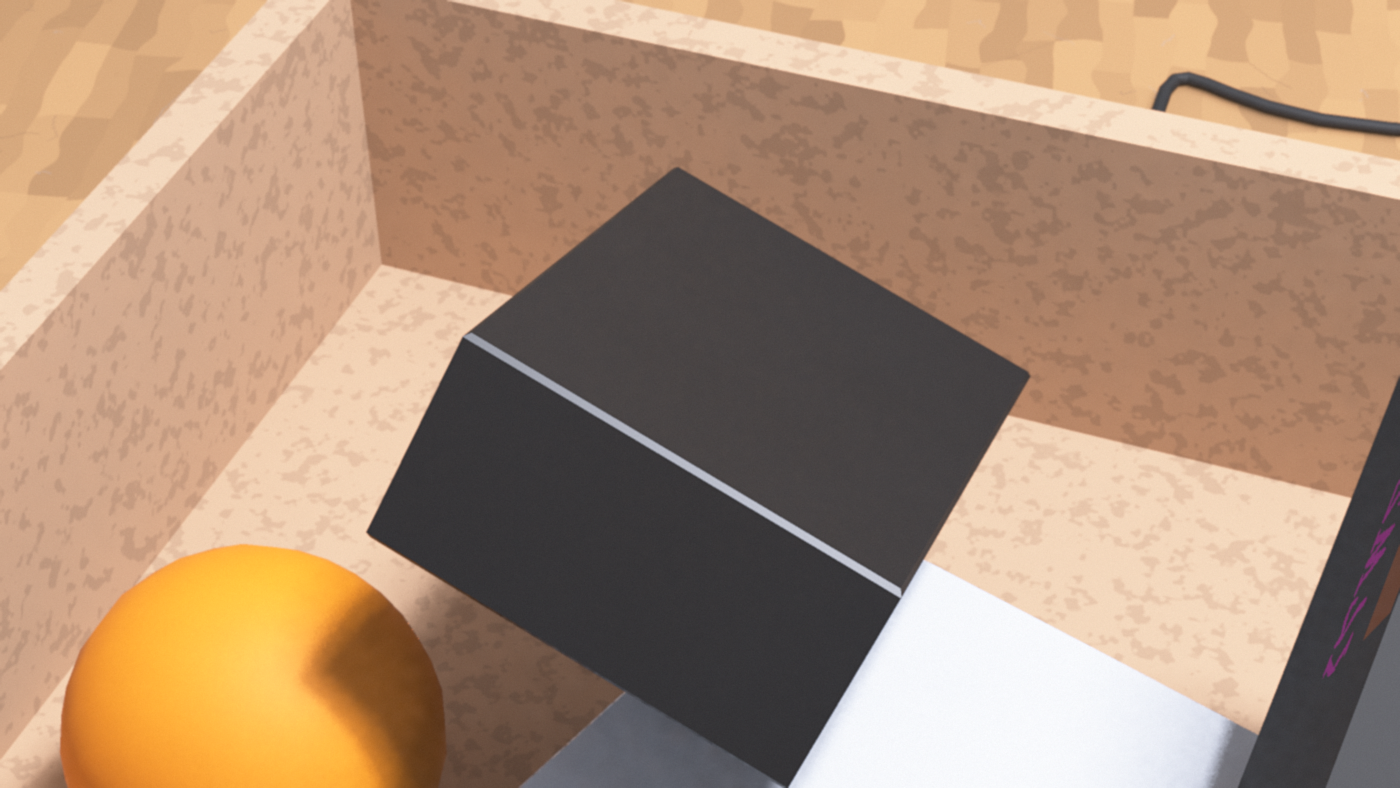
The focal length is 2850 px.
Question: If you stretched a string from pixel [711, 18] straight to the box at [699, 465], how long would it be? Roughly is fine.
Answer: 31 cm

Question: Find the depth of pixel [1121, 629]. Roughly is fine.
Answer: 53 cm

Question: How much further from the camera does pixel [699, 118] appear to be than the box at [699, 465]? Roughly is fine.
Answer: 15 cm

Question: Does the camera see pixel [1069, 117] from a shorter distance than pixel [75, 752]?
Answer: No

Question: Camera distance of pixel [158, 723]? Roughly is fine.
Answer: 44 cm

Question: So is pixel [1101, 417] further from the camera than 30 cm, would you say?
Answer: Yes

